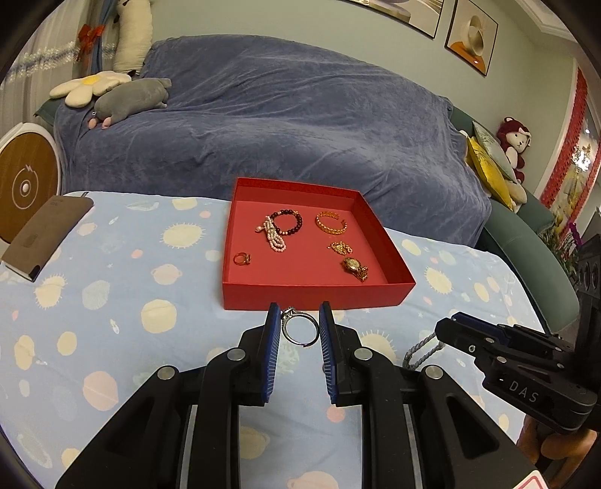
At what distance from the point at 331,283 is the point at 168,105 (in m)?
1.264

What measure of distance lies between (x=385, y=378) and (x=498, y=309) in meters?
0.509

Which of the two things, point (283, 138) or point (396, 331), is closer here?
point (396, 331)

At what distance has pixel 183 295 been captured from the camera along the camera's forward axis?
0.248 metres

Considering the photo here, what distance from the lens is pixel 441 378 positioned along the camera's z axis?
59 millimetres

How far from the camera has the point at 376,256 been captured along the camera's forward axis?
1.235 feet

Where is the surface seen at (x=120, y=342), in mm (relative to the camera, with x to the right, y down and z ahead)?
(-194, 96, 179)

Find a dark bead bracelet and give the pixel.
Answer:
(287, 222)

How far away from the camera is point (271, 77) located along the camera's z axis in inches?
35.92

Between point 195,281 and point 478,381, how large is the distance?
16.75 inches

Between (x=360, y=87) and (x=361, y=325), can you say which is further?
(x=360, y=87)

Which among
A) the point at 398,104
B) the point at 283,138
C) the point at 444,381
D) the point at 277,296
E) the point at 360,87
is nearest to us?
the point at 444,381

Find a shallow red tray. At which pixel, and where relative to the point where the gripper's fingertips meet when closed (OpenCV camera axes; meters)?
[315, 295], offset (0.015, 0.012, 0.125)

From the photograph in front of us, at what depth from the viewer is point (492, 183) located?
0.988 metres

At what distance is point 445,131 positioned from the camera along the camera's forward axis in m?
1.162

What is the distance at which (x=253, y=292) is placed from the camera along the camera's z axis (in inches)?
9.25

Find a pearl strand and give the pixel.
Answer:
(273, 236)

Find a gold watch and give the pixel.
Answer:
(354,266)

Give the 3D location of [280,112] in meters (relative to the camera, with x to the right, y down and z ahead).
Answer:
(-0.100, -0.667, 0.961)

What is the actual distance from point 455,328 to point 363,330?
0.145 meters

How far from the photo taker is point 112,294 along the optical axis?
0.702 feet

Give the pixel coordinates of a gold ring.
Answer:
(242, 259)

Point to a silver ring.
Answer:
(291, 313)
